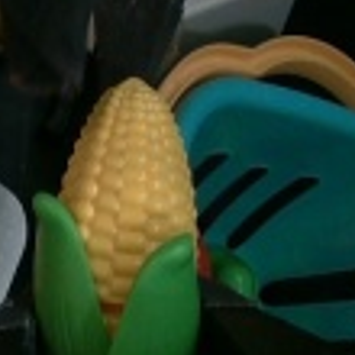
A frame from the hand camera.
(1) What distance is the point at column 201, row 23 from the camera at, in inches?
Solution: 10.2 inches
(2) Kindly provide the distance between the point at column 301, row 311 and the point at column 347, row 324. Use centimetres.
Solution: 3.0 centimetres
